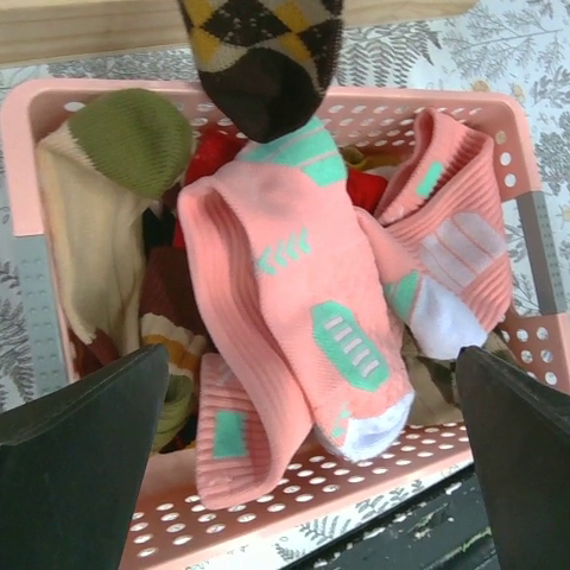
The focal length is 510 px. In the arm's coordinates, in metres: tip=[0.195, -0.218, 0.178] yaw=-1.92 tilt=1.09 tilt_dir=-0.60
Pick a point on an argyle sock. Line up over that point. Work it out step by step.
Argyle sock: pixel (264, 42)
Where the gripper would land: (236, 360)
Offset right in the image ~ -0.006 m (measured parallel to the ground, though from here the point appears right of the landing spot)
Offset up in the image ~ 0.124 m
Image right, in the arm's axes = (cos(yaw), sin(yaw)) = (cos(-1.92), sin(-1.92)) = (-0.342, -0.940)
Image up, in the arm's axes = (-sin(yaw), cos(yaw)) = (0.940, -0.342)
Move = offset right * image right + offset up * image up = -0.006 * (-0.342, -0.940) + 0.124 * (0.940, -0.342) = (0.119, -0.037) m
New position = tip + move = (0.195, -0.218) + (0.119, -0.037) = (0.314, -0.255) m
Length of the move = sqrt(0.119**2 + (-0.037)**2) = 0.125 m
Lined up already (within 0.02 m)? 0.125 >= 0.02, so no
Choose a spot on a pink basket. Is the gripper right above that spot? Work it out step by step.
Pink basket: pixel (183, 533)
Where the gripper would land: (236, 360)
Offset right in the image ~ -0.015 m
Offset up in the image ~ -0.077 m
Image right, in the arm's axes = (cos(yaw), sin(yaw)) = (cos(-1.92), sin(-1.92)) = (-0.342, -0.940)
Image up, in the arm's axes = (-sin(yaw), cos(yaw)) = (0.940, -0.342)
Move = offset right * image right + offset up * image up = -0.015 * (-0.342, -0.940) + (-0.077) * (0.940, -0.342) = (-0.067, 0.040) m
New position = tip + move = (0.195, -0.218) + (-0.067, 0.040) = (0.128, -0.178) m
Length of the move = sqrt((-0.067)**2 + 0.040**2) = 0.078 m
Lined up (within 0.02 m)? 0.078 >= 0.02, so no
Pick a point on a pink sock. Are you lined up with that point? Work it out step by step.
Pink sock: pixel (438, 210)
Where the gripper would land: (236, 360)
Offset right in the image ~ 0.135 m
Offset up in the image ~ 0.096 m
Image right, in the arm's axes = (cos(yaw), sin(yaw)) = (cos(-1.92), sin(-1.92)) = (-0.342, -0.940)
Image up, in the arm's axes = (-sin(yaw), cos(yaw)) = (0.940, -0.342)
Move = offset right * image right + offset up * image up = 0.135 * (-0.342, -0.940) + 0.096 * (0.940, -0.342) = (0.044, -0.160) m
New position = tip + move = (0.195, -0.218) + (0.044, -0.160) = (0.239, -0.378) m
Length of the move = sqrt(0.044**2 + (-0.160)**2) = 0.166 m
Lined up (within 0.02 m)? 0.166 >= 0.02, so no
